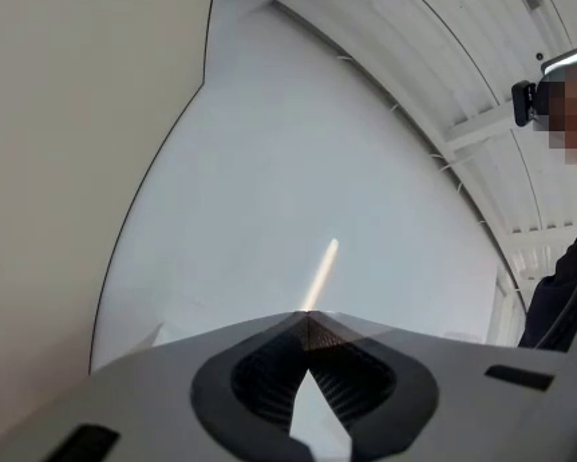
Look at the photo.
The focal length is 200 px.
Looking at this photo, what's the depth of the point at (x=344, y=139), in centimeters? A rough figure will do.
About 118 cm.
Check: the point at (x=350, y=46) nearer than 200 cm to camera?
Yes.
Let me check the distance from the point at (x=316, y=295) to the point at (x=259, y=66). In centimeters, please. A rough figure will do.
About 134 cm.
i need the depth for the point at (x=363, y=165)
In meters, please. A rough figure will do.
About 1.21 m.
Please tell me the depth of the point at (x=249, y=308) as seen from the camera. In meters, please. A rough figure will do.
About 0.86 m.
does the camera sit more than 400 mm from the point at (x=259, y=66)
Yes.
